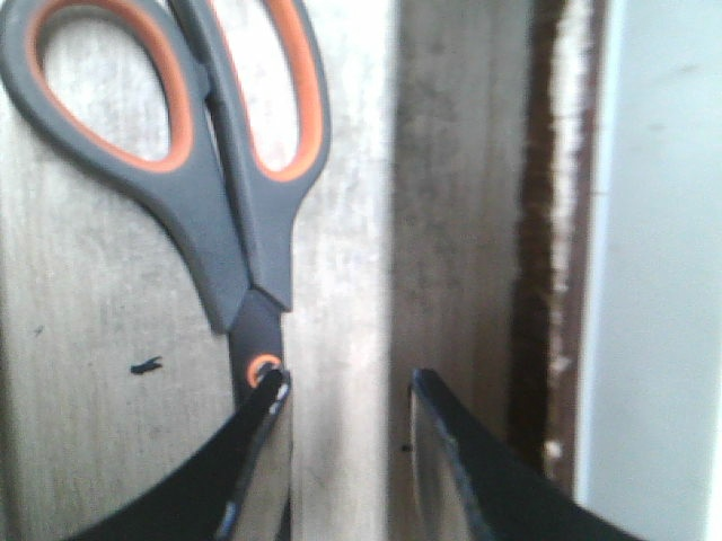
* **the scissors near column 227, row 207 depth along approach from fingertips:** 5 cm
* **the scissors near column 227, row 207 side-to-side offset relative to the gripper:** left by 4 cm
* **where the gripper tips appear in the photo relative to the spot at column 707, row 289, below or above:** below
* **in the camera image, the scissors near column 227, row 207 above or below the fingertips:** above
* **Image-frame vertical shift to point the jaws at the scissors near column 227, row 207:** up
